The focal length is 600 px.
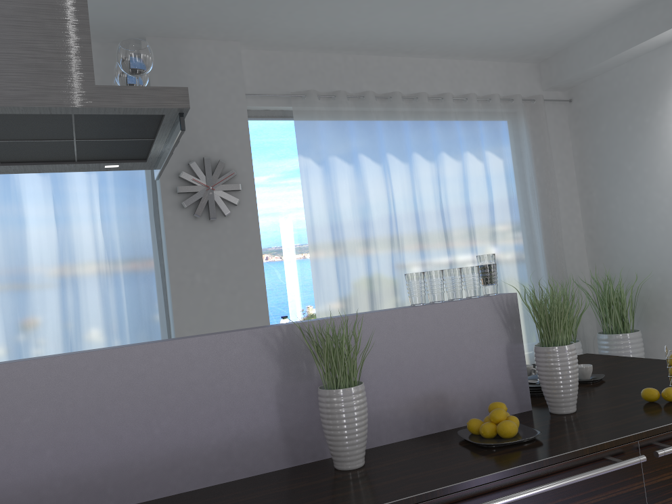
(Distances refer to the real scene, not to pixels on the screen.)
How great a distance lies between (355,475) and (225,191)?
11.2 feet

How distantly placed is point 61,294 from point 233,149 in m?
1.71

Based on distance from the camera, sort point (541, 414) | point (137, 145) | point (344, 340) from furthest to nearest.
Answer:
1. point (137, 145)
2. point (541, 414)
3. point (344, 340)

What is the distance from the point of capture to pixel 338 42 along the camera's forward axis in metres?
5.23

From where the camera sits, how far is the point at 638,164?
18.8ft

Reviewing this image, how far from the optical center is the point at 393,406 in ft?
6.73

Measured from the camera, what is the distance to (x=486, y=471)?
165 cm

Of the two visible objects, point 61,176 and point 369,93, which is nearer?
point 61,176

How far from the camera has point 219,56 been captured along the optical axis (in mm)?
4909

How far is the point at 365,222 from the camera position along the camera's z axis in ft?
17.6

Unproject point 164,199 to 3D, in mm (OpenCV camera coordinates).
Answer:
(-1323, -403, 4638)

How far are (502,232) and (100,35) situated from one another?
13.1 feet

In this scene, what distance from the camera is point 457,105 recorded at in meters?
5.91

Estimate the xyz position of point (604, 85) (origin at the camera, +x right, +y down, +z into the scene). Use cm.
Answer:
(269, -167, 601)

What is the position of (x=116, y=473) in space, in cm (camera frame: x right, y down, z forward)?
(-62, 63, 170)

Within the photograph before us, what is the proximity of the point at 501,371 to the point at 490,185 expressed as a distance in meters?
3.98

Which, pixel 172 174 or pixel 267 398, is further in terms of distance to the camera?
pixel 172 174

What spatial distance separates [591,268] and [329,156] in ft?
10.3

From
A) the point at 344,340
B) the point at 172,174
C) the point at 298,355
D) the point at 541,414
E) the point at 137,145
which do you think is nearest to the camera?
the point at 344,340

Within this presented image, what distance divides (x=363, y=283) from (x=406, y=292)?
0.46 m

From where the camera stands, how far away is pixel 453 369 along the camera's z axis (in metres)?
2.16

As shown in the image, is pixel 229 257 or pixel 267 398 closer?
pixel 267 398

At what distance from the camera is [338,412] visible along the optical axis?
1777mm
